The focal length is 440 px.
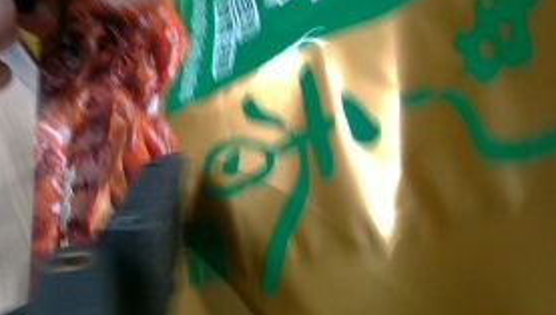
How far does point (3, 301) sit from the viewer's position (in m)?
0.221

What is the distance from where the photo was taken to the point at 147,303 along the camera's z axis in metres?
0.070

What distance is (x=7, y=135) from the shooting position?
367 mm

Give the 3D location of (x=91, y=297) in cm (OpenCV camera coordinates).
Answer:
(-2.5, 1.9, 5.5)

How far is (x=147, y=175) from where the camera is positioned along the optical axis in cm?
8.9

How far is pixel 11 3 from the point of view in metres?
0.143

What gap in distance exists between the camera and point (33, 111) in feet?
1.274

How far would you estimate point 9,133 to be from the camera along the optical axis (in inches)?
14.50

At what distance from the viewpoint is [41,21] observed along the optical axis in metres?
0.160
